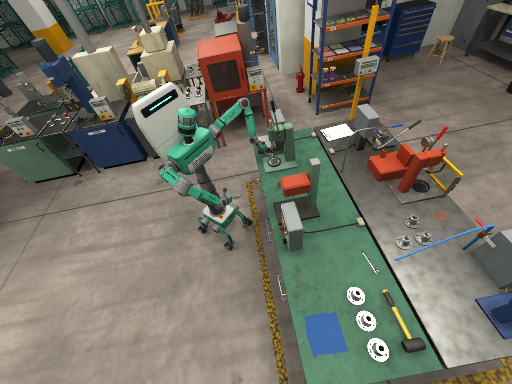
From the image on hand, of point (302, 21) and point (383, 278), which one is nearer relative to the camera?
point (383, 278)

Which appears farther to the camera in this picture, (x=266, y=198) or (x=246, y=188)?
(x=246, y=188)

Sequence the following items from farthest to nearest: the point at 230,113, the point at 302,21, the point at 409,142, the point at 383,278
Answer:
the point at 302,21, the point at 409,142, the point at 230,113, the point at 383,278

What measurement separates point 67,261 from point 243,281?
2317 mm

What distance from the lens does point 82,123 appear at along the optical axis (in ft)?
11.161

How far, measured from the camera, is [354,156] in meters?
2.189

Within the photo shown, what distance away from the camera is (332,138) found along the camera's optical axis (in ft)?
7.861

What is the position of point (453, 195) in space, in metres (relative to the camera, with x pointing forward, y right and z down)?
(2.729, 2.387, 0.042)

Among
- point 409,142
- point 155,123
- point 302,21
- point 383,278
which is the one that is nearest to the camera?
point 383,278

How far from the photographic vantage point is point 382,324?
1.302 meters

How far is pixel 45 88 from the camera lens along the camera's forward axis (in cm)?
708.9

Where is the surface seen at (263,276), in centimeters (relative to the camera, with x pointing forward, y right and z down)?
(241.8, 8.0, 90.5)

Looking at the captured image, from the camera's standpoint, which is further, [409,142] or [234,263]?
[409,142]

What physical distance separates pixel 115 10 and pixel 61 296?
14.550m

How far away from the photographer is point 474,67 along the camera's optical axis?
4.486m

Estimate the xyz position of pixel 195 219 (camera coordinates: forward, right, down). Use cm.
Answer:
(302.7, -81.1, 36.9)

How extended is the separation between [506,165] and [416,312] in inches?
116.69

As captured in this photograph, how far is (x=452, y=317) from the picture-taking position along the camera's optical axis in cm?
127.9

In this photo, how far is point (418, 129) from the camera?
355.8 cm

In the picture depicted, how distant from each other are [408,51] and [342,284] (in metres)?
5.763

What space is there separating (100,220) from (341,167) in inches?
130.06

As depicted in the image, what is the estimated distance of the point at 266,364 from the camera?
76.24 inches

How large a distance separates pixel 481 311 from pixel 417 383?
92.0cm
